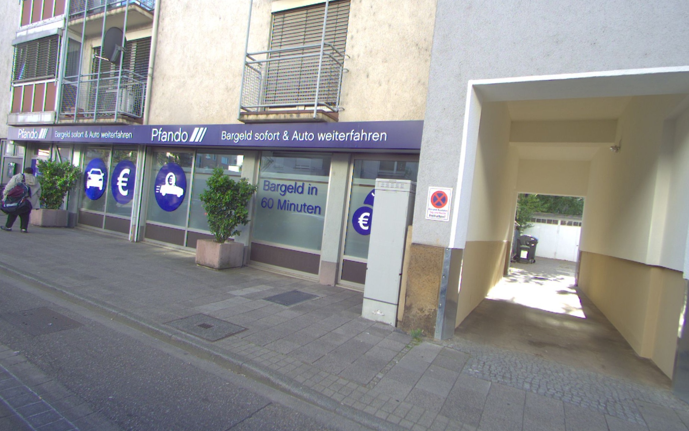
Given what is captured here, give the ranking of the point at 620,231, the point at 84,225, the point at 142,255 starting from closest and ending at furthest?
the point at 620,231, the point at 142,255, the point at 84,225

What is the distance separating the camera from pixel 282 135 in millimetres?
7013

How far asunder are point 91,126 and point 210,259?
19.9 feet

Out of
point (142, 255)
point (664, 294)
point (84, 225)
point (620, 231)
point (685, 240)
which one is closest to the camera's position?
point (685, 240)

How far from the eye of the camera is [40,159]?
12418 mm

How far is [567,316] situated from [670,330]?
2.66 m

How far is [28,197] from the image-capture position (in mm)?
8981

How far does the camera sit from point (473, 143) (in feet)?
15.3

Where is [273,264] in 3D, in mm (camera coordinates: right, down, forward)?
(-1486, 990, 7606)

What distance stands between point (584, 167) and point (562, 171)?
66cm

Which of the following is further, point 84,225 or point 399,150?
point 84,225

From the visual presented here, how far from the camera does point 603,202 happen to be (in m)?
9.20

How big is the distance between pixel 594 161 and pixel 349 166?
9315mm

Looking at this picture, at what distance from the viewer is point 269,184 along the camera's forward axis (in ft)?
25.7

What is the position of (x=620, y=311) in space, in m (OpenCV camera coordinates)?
(4.88, 1.64, 6.52)

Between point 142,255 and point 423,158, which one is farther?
point 142,255

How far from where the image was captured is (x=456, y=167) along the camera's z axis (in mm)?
4569

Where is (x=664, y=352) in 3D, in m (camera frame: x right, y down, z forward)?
(3.95, 1.62, 4.53)

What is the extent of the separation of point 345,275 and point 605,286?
5.90 meters

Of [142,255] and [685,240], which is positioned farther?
[142,255]

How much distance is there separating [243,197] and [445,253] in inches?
173

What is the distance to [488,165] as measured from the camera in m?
6.44

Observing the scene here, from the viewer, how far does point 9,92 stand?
44.6ft
